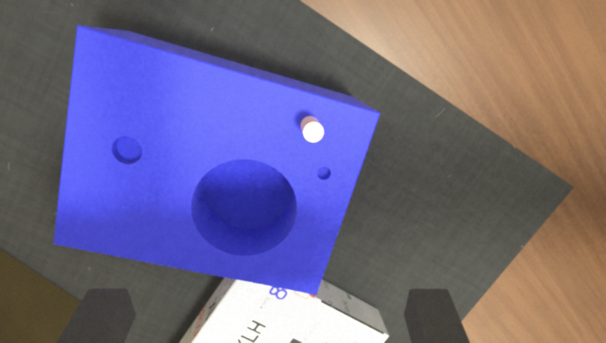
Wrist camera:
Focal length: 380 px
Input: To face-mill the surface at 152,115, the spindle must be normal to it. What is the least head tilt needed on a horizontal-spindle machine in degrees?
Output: around 90°
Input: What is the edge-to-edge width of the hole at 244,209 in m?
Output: around 0.05 metres
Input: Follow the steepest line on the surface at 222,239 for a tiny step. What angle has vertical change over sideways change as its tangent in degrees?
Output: around 90°
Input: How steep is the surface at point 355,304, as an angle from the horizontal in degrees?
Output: around 90°
